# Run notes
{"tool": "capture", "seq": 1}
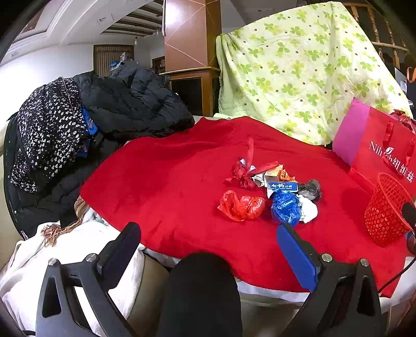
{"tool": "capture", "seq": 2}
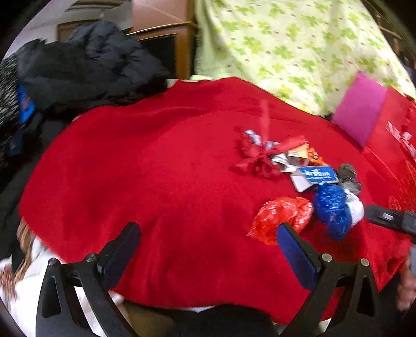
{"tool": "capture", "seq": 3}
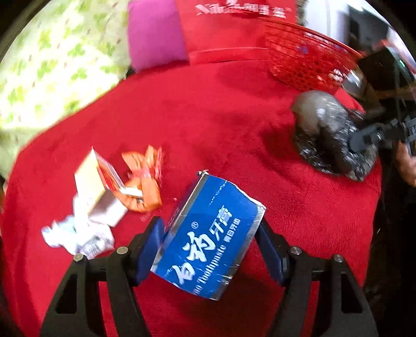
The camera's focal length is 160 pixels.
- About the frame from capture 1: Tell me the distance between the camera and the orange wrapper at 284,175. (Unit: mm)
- It's about 462 millimeters away.
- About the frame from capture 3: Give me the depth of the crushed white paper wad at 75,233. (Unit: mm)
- Estimated at 131 millimeters.
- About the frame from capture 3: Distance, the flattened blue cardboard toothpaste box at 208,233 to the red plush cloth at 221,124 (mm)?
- 165 millimeters or so.
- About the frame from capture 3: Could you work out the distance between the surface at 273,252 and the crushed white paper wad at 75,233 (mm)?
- Around 200 millimeters.
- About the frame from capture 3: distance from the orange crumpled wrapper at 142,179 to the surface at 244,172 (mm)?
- About 106 millimeters, straight-line.
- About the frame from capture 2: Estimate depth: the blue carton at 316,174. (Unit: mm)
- That's 254 millimeters.
